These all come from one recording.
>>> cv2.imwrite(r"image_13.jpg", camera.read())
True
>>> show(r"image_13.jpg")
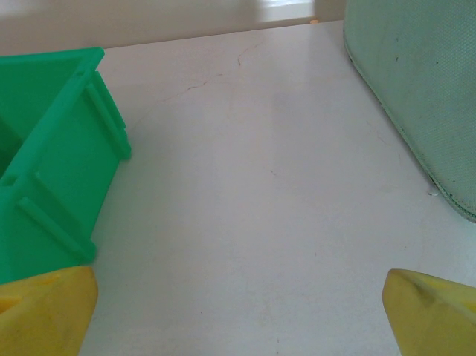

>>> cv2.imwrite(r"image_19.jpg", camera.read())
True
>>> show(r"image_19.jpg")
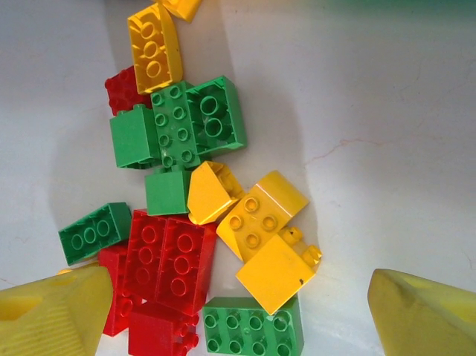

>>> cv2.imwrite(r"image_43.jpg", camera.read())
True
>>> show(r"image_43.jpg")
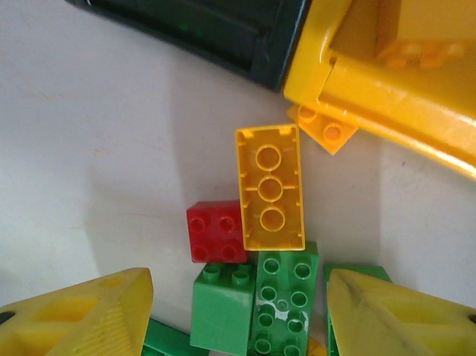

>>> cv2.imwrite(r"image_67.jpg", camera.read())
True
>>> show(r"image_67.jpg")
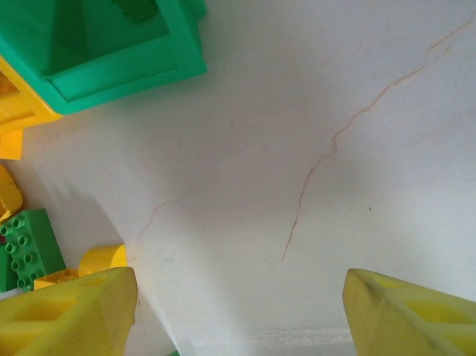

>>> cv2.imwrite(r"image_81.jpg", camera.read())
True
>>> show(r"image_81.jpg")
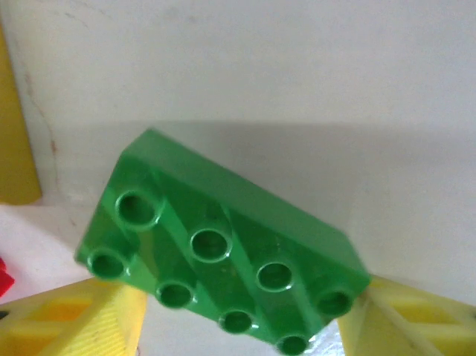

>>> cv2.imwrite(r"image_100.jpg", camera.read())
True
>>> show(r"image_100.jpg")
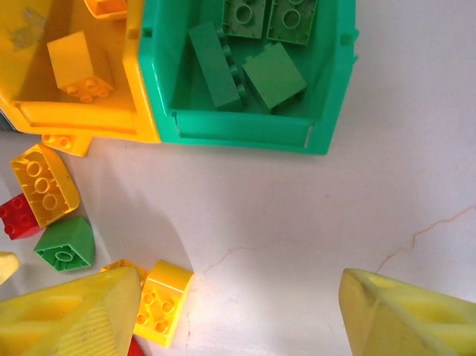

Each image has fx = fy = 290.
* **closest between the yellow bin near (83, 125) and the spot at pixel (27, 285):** The yellow bin near (83, 125)
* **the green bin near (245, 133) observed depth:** 20cm
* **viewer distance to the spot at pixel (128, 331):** 9cm
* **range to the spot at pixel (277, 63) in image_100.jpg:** 20cm
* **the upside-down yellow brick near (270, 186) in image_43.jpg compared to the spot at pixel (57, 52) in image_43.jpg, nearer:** The upside-down yellow brick near (270, 186) in image_43.jpg
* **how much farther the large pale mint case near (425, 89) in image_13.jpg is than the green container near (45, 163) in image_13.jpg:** 5cm
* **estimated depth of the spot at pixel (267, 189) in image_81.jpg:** 8cm
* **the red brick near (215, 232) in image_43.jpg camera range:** 16cm
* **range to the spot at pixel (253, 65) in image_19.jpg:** 21cm
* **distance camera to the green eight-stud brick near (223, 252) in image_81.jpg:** 6cm
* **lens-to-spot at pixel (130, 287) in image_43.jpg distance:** 8cm
